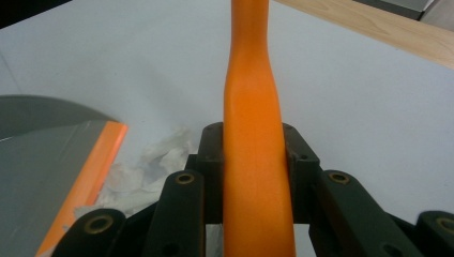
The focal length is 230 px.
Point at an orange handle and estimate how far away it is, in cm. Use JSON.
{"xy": [257, 205], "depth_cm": 7.3}
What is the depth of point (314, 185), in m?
0.075
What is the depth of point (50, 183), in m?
0.170
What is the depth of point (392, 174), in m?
0.159
